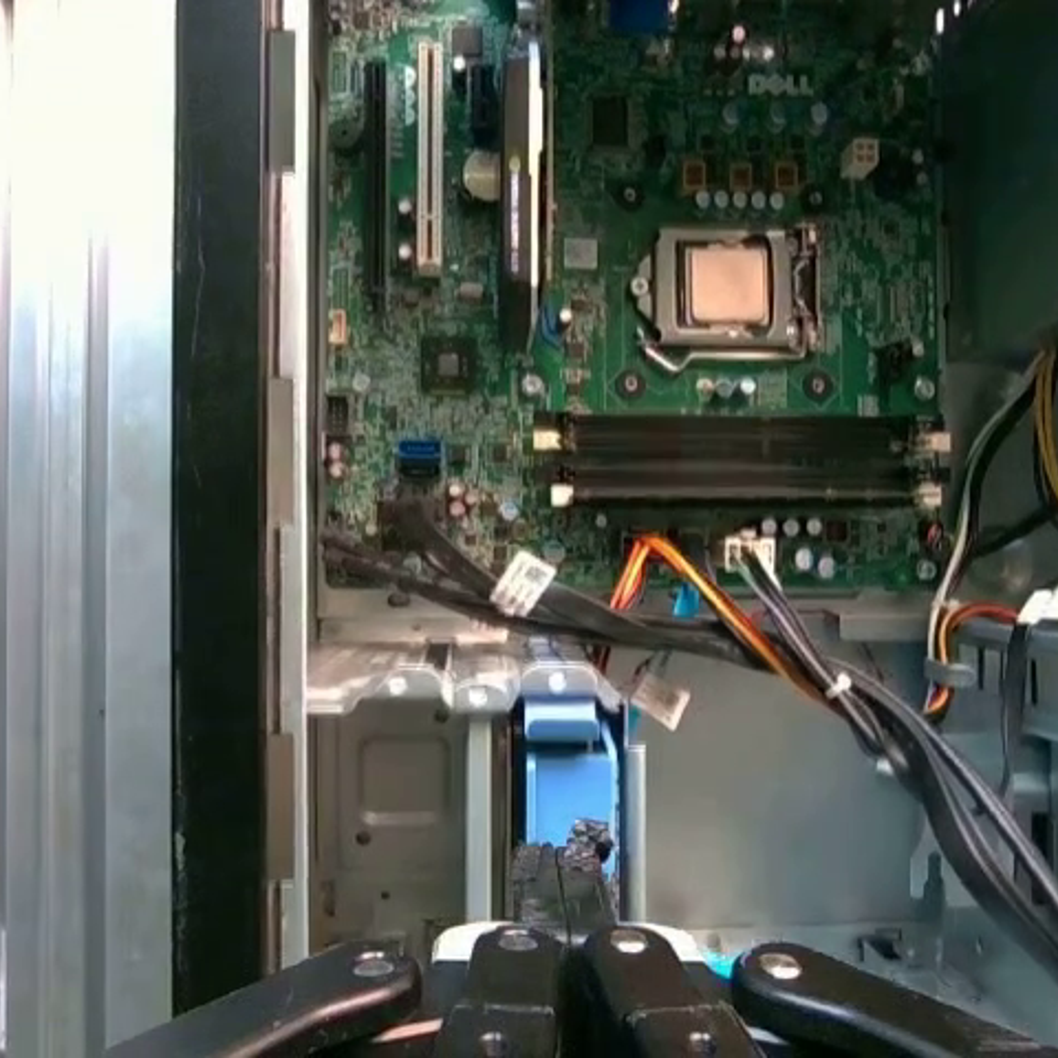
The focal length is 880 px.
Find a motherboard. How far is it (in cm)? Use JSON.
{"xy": [633, 230], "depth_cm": 34.3}
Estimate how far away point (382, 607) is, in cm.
34.7
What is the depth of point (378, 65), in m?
0.335
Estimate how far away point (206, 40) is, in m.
0.181
